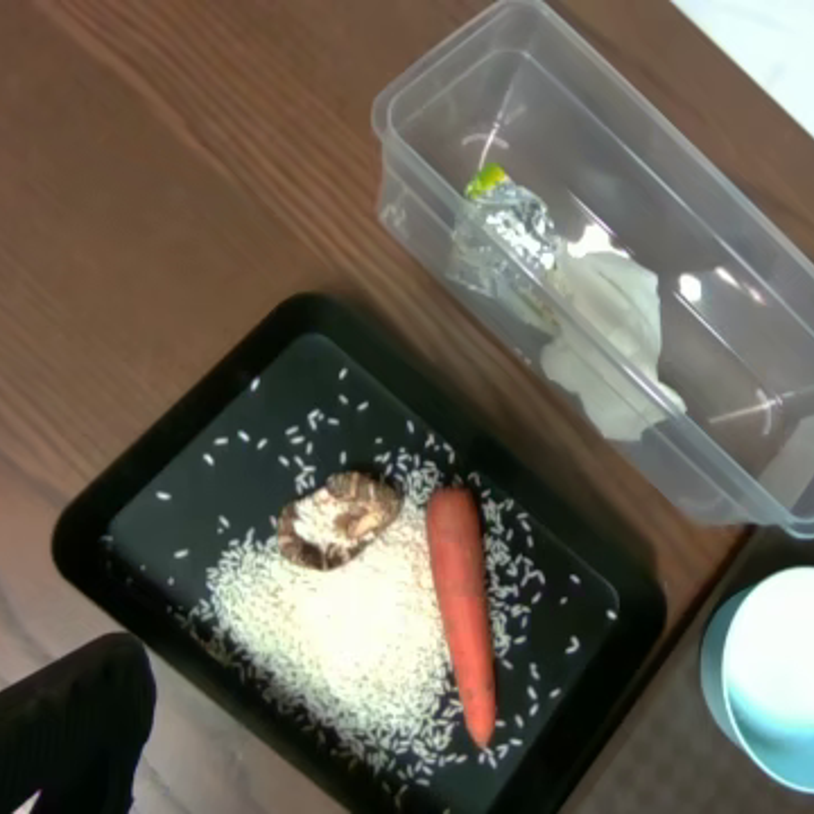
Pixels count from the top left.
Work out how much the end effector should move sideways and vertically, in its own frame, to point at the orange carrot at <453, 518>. 1.0 inches left, 6.0 inches down
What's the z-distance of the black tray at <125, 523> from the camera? Approx. 14.6 inches
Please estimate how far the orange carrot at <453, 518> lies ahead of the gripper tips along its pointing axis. Approx. 10.0 inches
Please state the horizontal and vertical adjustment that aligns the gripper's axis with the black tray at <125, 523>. 7.5 inches left, 5.7 inches down
